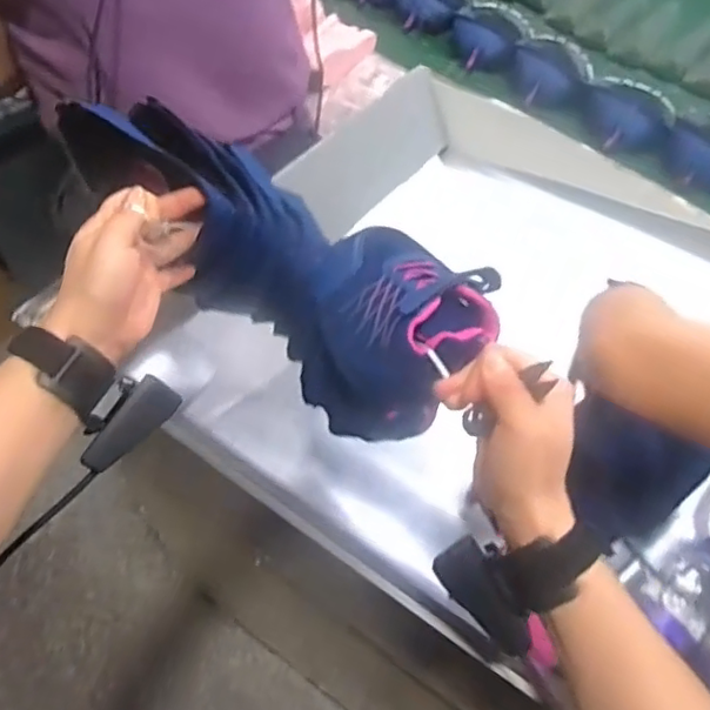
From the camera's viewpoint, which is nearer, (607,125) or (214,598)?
(607,125)

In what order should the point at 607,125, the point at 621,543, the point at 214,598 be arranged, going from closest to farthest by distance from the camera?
the point at 621,543 → the point at 607,125 → the point at 214,598

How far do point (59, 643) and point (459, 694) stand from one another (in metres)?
0.796

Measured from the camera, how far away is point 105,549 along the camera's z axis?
1473 millimetres

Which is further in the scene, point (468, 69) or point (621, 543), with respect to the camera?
point (468, 69)

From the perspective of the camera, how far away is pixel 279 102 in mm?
969

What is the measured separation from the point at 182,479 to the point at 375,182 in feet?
2.723

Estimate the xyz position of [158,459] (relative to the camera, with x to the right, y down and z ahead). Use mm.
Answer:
(-433, 229, 1527)

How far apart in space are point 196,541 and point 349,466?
0.811 m

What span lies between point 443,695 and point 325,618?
0.271 m

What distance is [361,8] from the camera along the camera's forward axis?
1457mm

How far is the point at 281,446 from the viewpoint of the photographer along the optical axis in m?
0.821

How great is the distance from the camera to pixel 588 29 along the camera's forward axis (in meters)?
1.383

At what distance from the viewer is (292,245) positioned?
58.2 cm

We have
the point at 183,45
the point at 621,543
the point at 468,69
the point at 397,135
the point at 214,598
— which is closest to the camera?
the point at 621,543

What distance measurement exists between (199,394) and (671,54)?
1107 mm

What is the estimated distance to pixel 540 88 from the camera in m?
1.246

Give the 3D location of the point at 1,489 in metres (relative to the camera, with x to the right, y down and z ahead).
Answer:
(-0.198, 0.075, 0.389)

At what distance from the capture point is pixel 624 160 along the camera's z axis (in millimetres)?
1145

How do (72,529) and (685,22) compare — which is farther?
(72,529)

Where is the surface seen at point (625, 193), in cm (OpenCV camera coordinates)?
(39.8, -23.7, 101.8)

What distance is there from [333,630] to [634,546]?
85.2 centimetres

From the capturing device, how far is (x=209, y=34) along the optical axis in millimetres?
823
